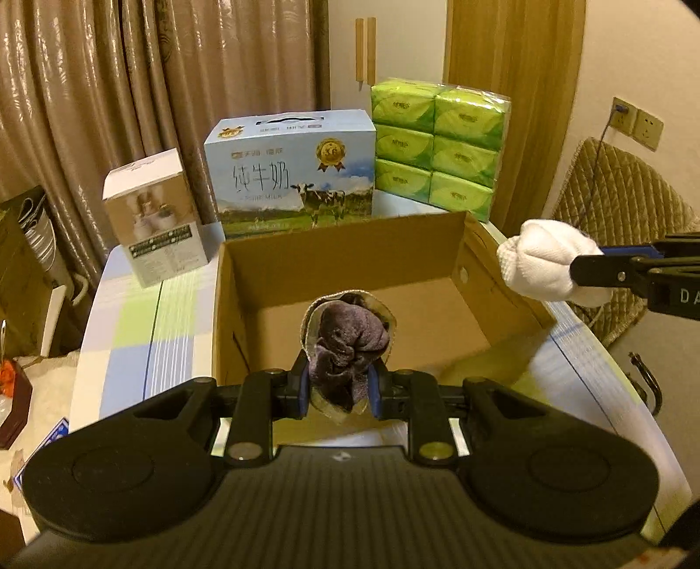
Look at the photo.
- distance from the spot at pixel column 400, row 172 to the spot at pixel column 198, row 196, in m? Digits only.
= 1.051
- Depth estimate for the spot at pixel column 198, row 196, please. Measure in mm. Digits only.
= 1345
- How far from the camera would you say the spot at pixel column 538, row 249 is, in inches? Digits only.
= 6.5
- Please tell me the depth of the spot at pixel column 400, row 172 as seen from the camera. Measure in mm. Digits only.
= 645
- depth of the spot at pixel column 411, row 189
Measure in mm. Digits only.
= 658
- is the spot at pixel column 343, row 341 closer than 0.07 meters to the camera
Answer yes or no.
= No
